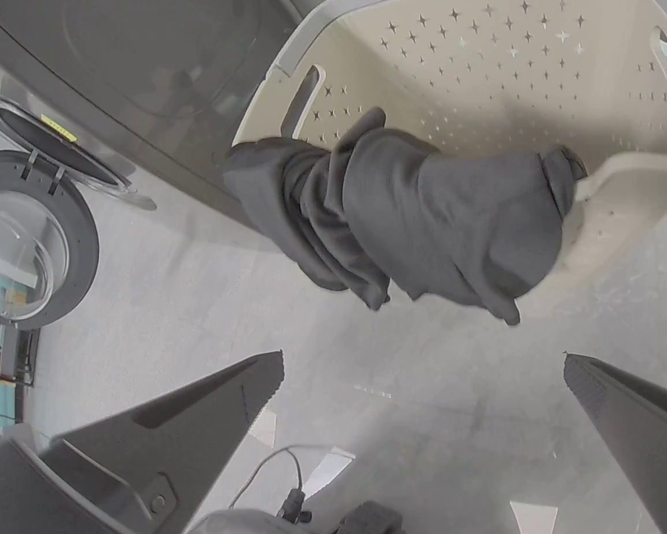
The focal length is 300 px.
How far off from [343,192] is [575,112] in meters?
0.36

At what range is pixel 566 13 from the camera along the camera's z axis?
17.2 centimetres

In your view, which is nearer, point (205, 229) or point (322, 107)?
point (322, 107)

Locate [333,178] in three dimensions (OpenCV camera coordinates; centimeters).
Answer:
(-0.2, -6.1, 20.4)

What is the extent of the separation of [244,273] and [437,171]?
66.1 centimetres

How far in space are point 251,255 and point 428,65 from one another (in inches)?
23.30

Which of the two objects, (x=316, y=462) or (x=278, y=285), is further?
(x=278, y=285)

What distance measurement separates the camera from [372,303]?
1.082 feet

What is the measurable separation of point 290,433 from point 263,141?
21.25 inches

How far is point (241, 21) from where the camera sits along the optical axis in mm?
390

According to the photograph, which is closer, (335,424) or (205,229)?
(335,424)

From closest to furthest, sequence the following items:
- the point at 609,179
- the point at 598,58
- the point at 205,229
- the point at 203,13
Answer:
1. the point at 609,179
2. the point at 598,58
3. the point at 203,13
4. the point at 205,229

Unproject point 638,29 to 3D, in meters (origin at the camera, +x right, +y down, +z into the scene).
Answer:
(0.264, -0.207, 0.121)

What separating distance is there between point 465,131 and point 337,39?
10.31 inches

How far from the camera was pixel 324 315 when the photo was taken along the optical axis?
597 millimetres

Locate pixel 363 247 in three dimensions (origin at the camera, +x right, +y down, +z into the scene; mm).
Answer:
(23, -15, 231)

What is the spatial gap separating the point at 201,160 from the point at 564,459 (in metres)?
0.66

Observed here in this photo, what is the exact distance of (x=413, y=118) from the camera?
44.1cm

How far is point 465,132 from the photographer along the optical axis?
1.433 feet

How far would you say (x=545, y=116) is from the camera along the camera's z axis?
321 millimetres

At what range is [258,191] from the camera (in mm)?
218

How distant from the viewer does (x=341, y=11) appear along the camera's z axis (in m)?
0.29

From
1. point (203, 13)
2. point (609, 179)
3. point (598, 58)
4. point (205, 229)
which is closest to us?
point (609, 179)
